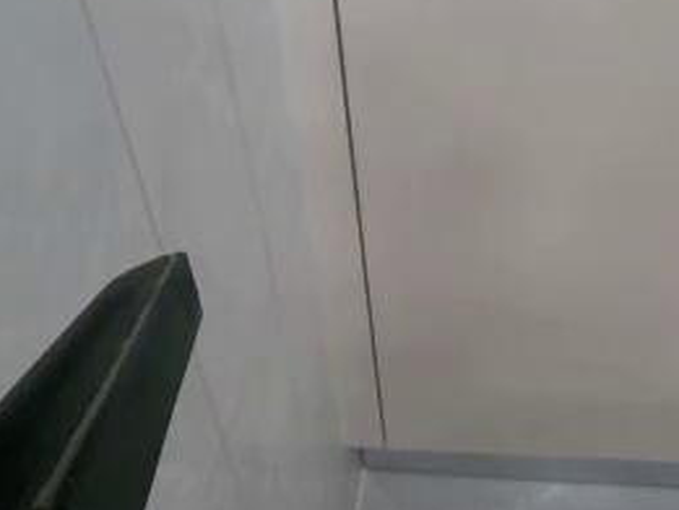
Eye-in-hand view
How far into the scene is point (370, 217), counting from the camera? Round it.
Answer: 68 centimetres, roughly.
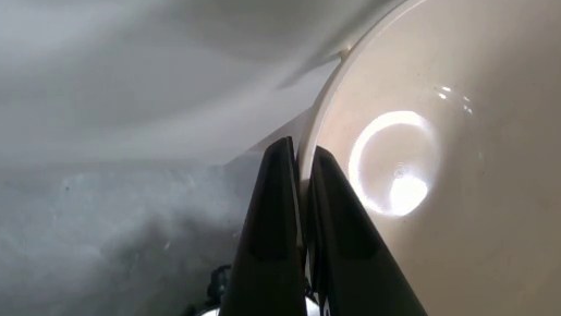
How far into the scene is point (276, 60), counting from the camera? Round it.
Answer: 26 centimetres, roughly.
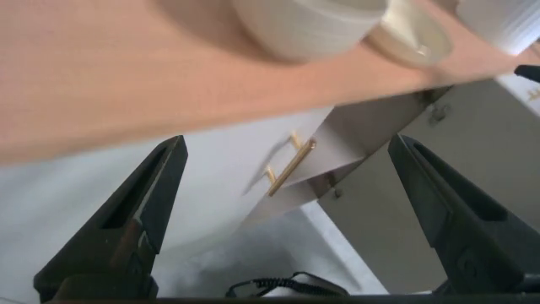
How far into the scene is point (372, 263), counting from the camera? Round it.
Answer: 94 centimetres, roughly.
